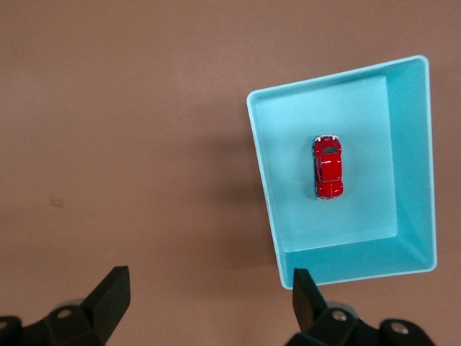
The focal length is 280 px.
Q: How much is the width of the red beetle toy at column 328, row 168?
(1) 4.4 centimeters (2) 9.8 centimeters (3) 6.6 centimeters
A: 1
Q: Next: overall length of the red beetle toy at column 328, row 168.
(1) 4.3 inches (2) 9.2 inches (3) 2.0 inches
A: 1
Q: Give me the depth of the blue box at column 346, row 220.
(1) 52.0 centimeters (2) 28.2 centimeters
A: 1
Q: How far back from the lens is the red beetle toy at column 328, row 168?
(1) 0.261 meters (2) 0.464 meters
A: 2
